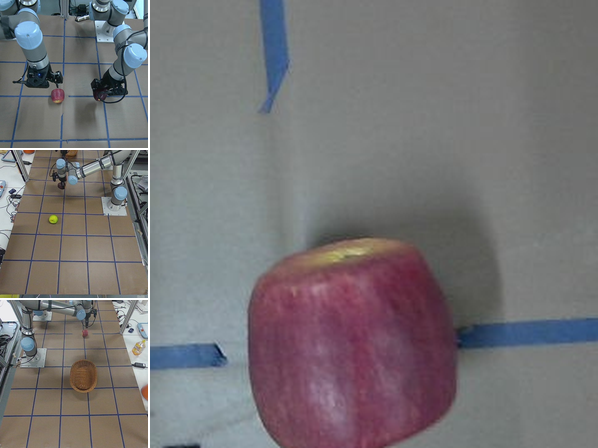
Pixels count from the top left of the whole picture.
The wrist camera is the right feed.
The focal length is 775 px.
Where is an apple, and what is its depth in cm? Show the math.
Position in the image: (354, 348)
Edges: (250, 378), (451, 317)
Apparent span = √((451 − 250)² + (378 − 317)²) = 210 px
Real span ≈ 7.4 cm
Depth = focal length × real span ÷ apparent span = 775 × 7.4 ÷ 210 = 27.3 cm
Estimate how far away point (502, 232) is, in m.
0.31
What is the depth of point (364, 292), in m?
0.26
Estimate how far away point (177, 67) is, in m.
0.32
